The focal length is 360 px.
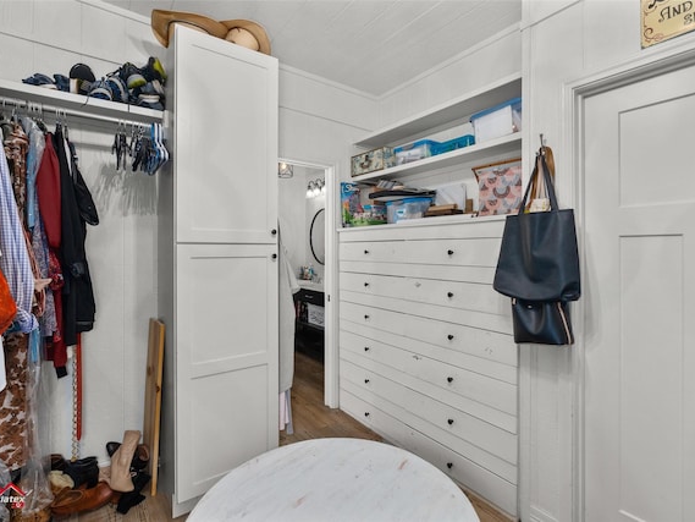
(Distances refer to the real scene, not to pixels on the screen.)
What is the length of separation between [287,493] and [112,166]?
1944 mm

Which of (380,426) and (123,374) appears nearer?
(123,374)

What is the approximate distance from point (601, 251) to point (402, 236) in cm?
112

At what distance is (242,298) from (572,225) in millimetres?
1584

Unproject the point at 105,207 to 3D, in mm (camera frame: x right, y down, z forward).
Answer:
(-1362, -304, 2075)

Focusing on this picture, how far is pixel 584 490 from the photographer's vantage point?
1.56 metres

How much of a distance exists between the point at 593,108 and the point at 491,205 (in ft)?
2.14

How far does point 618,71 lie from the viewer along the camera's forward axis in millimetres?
1363

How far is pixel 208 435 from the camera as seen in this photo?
185cm

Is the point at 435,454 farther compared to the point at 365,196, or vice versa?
the point at 365,196

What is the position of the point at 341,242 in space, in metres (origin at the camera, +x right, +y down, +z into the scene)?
(-0.05, -0.15, 2.97)

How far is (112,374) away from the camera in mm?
2112

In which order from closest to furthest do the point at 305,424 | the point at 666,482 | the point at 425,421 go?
1. the point at 666,482
2. the point at 425,421
3. the point at 305,424

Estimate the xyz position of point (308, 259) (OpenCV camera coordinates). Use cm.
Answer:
(-52, -2, 483)

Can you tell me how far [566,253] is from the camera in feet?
4.72

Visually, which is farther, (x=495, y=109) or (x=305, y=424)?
(x=305, y=424)

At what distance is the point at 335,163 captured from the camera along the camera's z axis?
9.89 ft

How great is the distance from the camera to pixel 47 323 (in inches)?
67.0

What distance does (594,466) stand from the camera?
59.9 inches

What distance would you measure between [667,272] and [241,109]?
2026 millimetres

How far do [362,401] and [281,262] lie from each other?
4.17 feet

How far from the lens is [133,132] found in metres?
1.96

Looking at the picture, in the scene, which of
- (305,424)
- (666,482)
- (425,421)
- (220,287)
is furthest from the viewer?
(305,424)
